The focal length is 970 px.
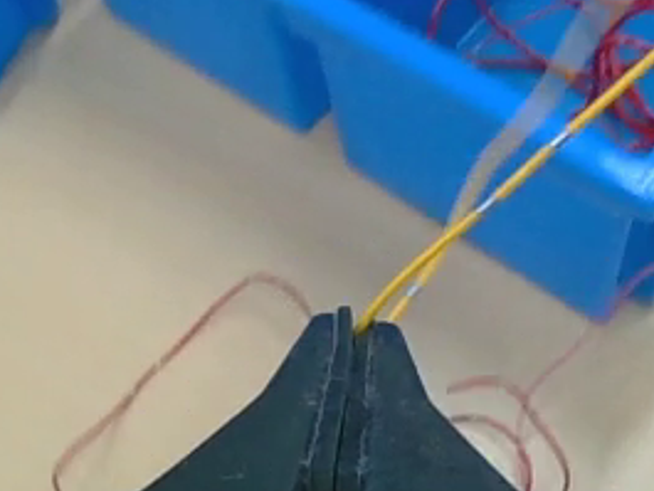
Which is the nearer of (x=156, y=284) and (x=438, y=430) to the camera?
(x=438, y=430)

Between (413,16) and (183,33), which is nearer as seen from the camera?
(413,16)

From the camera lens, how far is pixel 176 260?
398 mm

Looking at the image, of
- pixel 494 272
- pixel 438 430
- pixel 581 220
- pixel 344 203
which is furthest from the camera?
pixel 344 203

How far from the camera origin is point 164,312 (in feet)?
1.27

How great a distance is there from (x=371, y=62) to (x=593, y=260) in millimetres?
99

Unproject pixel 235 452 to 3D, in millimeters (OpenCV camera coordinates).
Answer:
(-9, 20, 93)

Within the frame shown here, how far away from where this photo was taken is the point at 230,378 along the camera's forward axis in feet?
1.21

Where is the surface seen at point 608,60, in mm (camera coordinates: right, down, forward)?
(122, -80, 409)

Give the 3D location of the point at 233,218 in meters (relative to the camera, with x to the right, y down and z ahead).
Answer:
(-0.038, -0.011, 0.405)

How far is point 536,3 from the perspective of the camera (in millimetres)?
435

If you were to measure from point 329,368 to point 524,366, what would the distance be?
247 millimetres

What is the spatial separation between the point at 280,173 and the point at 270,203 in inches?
0.59

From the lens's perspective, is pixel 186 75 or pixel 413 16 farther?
pixel 186 75

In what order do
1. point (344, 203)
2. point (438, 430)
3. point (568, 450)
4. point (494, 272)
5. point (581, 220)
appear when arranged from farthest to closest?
point (344, 203)
point (494, 272)
point (568, 450)
point (581, 220)
point (438, 430)

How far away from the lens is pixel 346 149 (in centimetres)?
39.5

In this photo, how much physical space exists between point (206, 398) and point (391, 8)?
0.538 ft

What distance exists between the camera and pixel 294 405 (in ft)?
0.35

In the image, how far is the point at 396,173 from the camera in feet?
1.24

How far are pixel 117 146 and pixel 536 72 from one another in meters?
0.19

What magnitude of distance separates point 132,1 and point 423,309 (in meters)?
0.19

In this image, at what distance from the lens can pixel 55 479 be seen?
357 mm

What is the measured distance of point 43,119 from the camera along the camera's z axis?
17.56 inches
